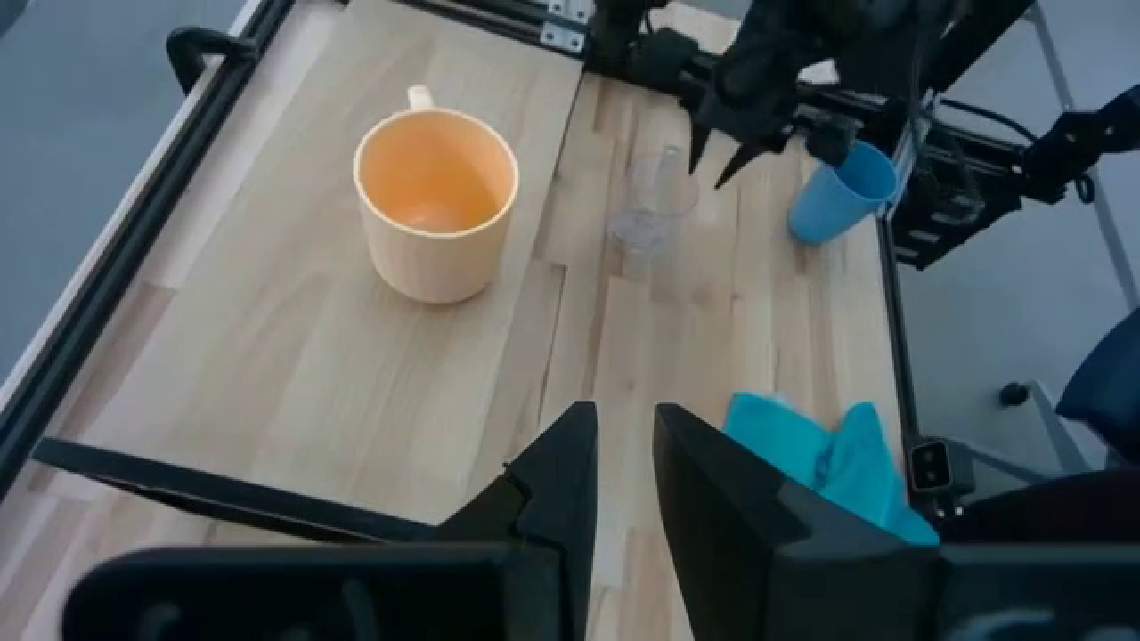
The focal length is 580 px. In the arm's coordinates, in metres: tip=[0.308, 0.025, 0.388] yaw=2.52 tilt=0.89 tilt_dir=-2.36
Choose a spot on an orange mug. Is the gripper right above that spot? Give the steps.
Orange mug: pixel (433, 166)
Going straight down, the gripper lands at: (486, 602)
Gap right in the picture ≈ -0.063 m
Gap up in the picture ≈ 0.217 m
Picture right, in the arm's axes = (cos(yaw), sin(yaw)) = (cos(2.52), sin(2.52)) = (-0.813, 0.582)
Picture up, in the arm's axes = (-sin(yaw), cos(yaw)) = (-0.582, -0.813)
Move = gap right × picture right + gap up × picture up = -0.063 × (-0.813, 0.582) + 0.217 × (-0.582, -0.813) = (-0.075, -0.213) m
New position = tip + move = (0.308, 0.025) + (-0.075, -0.213) = (0.233, -0.188) m
Distance to move = √((-0.075)² + (-0.213)²) = 0.226 m
Lined up (within 0.02 m)? 0.226 ≥ 0.02, so no
